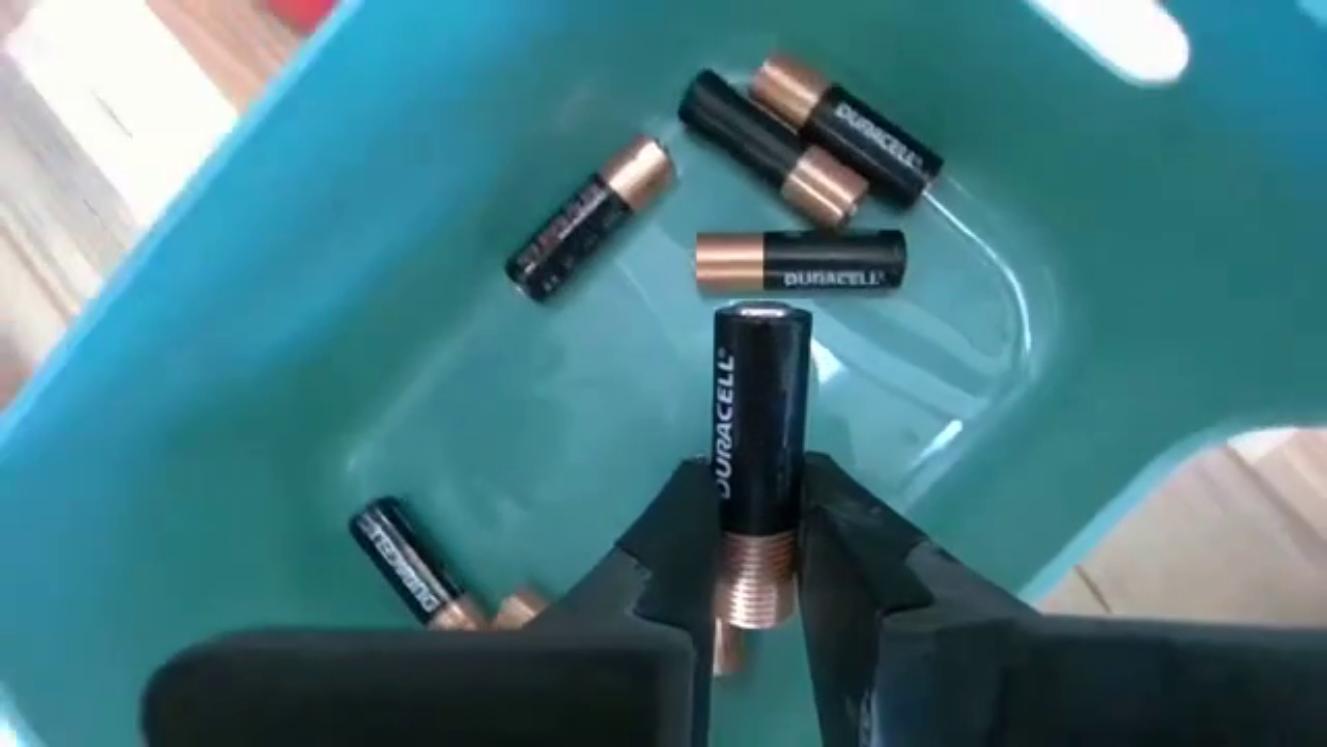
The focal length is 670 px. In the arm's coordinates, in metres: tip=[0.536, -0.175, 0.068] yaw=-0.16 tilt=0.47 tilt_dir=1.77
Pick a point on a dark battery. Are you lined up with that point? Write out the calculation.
Dark battery: at (780, 260)
Spot straight below the gripper: (733, 492)
Offset right in the picture ≈ 0.007 m
Offset up in the picture ≈ 0.049 m
Picture right, in the arm's axes = (cos(yaw), sin(yaw)) = (cos(-0.16), sin(-0.16)) = (0.987, -0.159)
Picture up, in the arm's axes = (-sin(yaw), cos(yaw)) = (0.159, 0.987)
Move = offset right * picture right + offset up * picture up = 0.007 * (0.987, -0.159) + 0.049 * (0.159, 0.987) = (0.015, 0.047) m
Goal = tip + move = (0.536, -0.175) + (0.015, 0.047) = (0.551, -0.128) m
Distance to move = sqrt(0.015^2 + 0.047^2) = 0.049 m
Lined up (within 0.02 m)? 0.049 >= 0.02, so no
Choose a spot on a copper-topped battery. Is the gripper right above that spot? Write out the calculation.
Copper-topped battery: at (832, 117)
Spot straight below the gripper: (733, 492)
Offset right in the picture ≈ 0.019 m
Offset up in the picture ≈ 0.082 m
Picture right, in the arm's axes = (cos(yaw), sin(yaw)) = (cos(-0.16), sin(-0.16)) = (0.987, -0.159)
Picture up, in the arm's axes = (-sin(yaw), cos(yaw)) = (0.159, 0.987)
Move = offset right * picture right + offset up * picture up = 0.019 * (0.987, -0.159) + 0.082 * (0.159, 0.987) = (0.032, 0.078) m
Goal = tip + move = (0.536, -0.175) + (0.032, 0.078) = (0.568, -0.097) m
Distance to move = sqrt(0.032^2 + 0.078^2) = 0.084 m
Lined up (within 0.02 m)? 0.084 >= 0.02, so no
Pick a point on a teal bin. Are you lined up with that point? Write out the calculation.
Teal bin: at (312, 364)
Spot straight below the gripper: (733, 492)
Offset right in the picture ≈ -0.099 m
Offset up in the picture ≈ 0.025 m
Picture right, in the arm's axes = (cos(yaw), sin(yaw)) = (cos(-0.16), sin(-0.16)) = (0.987, -0.159)
Picture up, in the arm's axes = (-sin(yaw), cos(yaw)) = (0.159, 0.987)
Move = offset right * picture right + offset up * picture up = -0.099 * (0.987, -0.159) + 0.025 * (0.159, 0.987) = (-0.094, 0.040) m
Goal = tip + move = (0.536, -0.175) + (-0.094, 0.040) = (0.442, -0.135) m
Distance to move = sqrt((-0.094)^2 + 0.040^2) = 0.102 m
Lined up (within 0.02 m)? 0.102 >= 0.02, so no
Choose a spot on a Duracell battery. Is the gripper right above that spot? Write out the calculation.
Duracell battery: at (799, 169)
Spot straight below the gripper: (733, 492)
Offset right in the picture ≈ 0.012 m
Offset up in the picture ≈ 0.071 m
Picture right, in the arm's axes = (cos(yaw), sin(yaw)) = (cos(-0.16), sin(-0.16)) = (0.987, -0.159)
Picture up, in the arm's axes = (-sin(yaw), cos(yaw)) = (0.159, 0.987)
Move = offset right * picture right + offset up * picture up = 0.012 * (0.987, -0.159) + 0.071 * (0.159, 0.987) = (0.023, 0.068) m
Goal = tip + move = (0.536, -0.175) + (0.023, 0.068) = (0.559, -0.107) m
Distance to move = sqrt(0.023^2 + 0.068^2) = 0.072 m
Lined up (within 0.02 m)? 0.072 >= 0.02, so no
